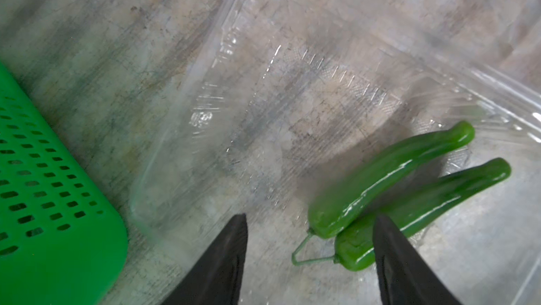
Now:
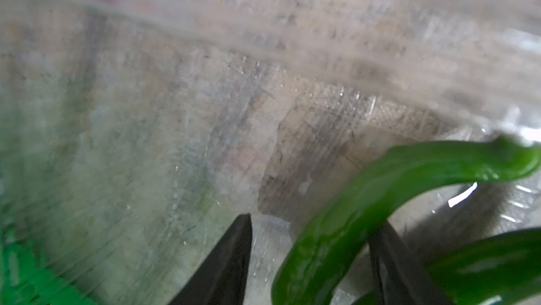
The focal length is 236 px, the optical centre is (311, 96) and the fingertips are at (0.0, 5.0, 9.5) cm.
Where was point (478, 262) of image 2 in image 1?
[429, 194]
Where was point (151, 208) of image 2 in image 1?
[209, 142]
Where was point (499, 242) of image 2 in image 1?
[441, 179]
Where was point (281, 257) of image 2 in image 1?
[302, 193]
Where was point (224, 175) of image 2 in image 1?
[275, 126]
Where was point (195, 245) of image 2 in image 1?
[234, 177]
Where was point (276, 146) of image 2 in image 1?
[317, 114]
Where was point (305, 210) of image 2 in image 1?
[325, 160]
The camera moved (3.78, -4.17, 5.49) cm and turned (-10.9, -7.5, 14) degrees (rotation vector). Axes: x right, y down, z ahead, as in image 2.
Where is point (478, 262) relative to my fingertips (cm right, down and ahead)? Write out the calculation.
Same point in image 1: (429, 194)
Lens distortion: small
Without the rotation = (429, 194) rotated by (10.9, 7.5, -14) degrees = (479, 115)
Disparity in y = 115 - 262 = -147 px
Pixels from centre = 115 - 96 = 19 px
Depth = (focal length * move down - pixels from centre * move ahead) / disparity = (236 * (-4.17) - 19 * 5.49) / (-147) = (-984.12 - 104.31) / (-147) = -1088.43 / (-147) = 7.4 cm
Right of the camera ≈ 5.3 cm
Down from the camera ≈ 4.9 cm
From the fingertips = (right, down, depth) - fingertips = (5.3, 4.9, 7.4) - (0.0, 5.0, 9.5) = (5.3, -0.1, -2.1) cm
Between the fingers? no
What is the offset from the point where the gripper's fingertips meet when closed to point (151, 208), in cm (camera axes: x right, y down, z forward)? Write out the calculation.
Same point in image 1: (209, 142)
Lens distortion: small
Without the rotation = (209, 142) rotated by (10.9, 7.5, -14) degrees = (254, 114)
Disparity in x = 254 - 151 = 103 px
Pixels from centre = 254 - 311 = -57 px
Depth = (focal length * move right - pixels from centre * move ahead) / disparity = (236 * 3.78 - (-57) * 5.49) / 103 = (892.08 - (-312.93)) / 103 = 1205.01 / 103 = 11.7 cm
Right of the camera ≈ -7.9 cm
Down from the camera ≈ 5.2 cm
From the fingertips = (right, down, depth) - fingertips = (-7.9, 5.2, 11.7) - (0.0, 5.0, 9.5) = (-7.9, 0.2, 2.2) cm
Between the fingers? no
